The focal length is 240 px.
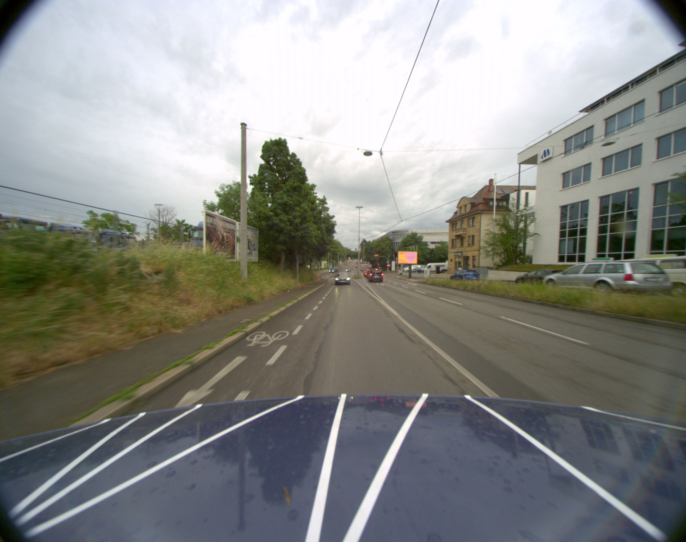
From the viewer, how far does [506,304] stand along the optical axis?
1207cm

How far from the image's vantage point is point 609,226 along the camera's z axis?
2115 cm

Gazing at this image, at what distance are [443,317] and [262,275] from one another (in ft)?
38.8

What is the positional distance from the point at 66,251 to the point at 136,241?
2646 millimetres

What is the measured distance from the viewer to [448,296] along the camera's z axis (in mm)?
15960

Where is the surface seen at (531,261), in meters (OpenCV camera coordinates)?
(25.80, -1.66, 33.17)

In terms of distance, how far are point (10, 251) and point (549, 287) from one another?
61.3 ft

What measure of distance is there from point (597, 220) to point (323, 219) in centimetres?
2765

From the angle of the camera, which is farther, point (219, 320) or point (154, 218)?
point (154, 218)

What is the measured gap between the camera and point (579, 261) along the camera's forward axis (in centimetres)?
2369

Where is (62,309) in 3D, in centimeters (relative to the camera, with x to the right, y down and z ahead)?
(-496, 63, 424)

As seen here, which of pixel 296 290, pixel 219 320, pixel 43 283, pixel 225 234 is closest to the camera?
pixel 43 283

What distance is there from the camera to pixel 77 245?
7037 mm

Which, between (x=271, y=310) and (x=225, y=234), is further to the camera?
(x=225, y=234)

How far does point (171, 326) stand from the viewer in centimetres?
600

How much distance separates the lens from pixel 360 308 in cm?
1090

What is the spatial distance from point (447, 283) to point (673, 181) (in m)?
16.6

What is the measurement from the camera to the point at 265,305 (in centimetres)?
1115

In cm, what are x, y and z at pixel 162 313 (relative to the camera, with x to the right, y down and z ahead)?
(-433, 95, 573)

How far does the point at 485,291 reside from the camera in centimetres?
1612

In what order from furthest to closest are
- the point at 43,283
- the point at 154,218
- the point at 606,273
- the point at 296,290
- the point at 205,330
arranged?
the point at 154,218 → the point at 296,290 → the point at 606,273 → the point at 205,330 → the point at 43,283

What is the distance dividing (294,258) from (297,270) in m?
5.51

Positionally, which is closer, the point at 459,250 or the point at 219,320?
the point at 219,320
